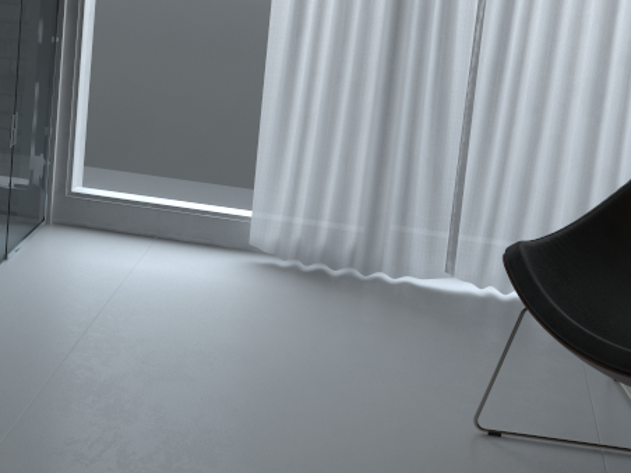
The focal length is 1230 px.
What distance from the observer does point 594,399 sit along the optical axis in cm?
321

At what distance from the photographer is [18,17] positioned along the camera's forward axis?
11.1 feet

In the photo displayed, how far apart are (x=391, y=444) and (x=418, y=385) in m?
0.31

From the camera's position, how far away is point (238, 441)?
2.83 m

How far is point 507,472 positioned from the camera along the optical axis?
111 inches

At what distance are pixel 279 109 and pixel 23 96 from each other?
0.76m

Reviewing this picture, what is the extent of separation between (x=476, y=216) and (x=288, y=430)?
1.10 meters

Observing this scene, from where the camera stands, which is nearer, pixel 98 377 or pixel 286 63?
pixel 98 377

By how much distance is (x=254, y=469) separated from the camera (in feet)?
8.94

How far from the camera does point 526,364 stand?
3362 millimetres

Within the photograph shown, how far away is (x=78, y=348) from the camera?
125 inches

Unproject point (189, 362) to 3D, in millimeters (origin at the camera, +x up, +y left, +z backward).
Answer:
(-306, 315, -3163)

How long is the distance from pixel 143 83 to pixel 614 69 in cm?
144

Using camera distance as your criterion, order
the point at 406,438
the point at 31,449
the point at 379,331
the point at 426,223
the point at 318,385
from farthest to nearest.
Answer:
the point at 426,223, the point at 379,331, the point at 318,385, the point at 406,438, the point at 31,449

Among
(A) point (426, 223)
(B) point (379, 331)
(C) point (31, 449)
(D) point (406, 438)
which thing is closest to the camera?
(C) point (31, 449)

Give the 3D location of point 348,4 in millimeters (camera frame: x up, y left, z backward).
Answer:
(670, -96, -3543)

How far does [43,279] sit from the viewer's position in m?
3.55

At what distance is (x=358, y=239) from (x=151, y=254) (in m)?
0.63

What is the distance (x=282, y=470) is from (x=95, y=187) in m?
1.55

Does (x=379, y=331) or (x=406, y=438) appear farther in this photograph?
(x=379, y=331)

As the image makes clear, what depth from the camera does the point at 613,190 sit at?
364 cm

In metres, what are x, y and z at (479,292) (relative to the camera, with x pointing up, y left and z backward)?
(-0.16, -0.49, -3.81)
